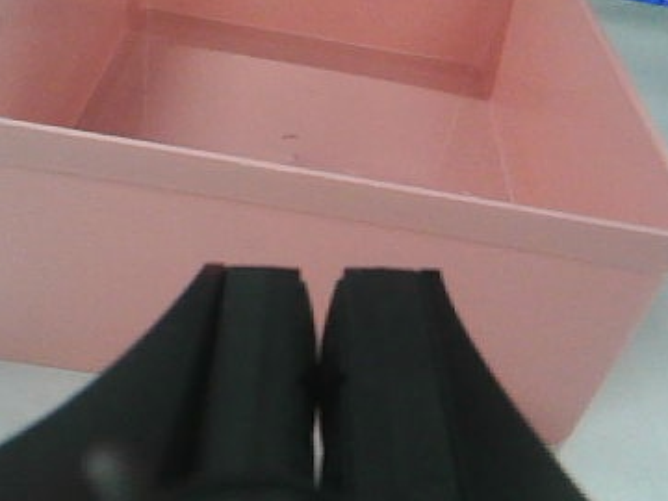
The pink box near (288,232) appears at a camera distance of twenty-seven centimetres.
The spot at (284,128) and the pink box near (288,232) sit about twenty centimetres from each other.
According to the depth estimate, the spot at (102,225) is twenty-seven centimetres from the camera.
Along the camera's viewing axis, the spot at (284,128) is forty-six centimetres out.
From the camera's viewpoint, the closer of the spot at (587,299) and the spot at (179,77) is the spot at (587,299).
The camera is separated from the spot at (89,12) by forty-two centimetres.
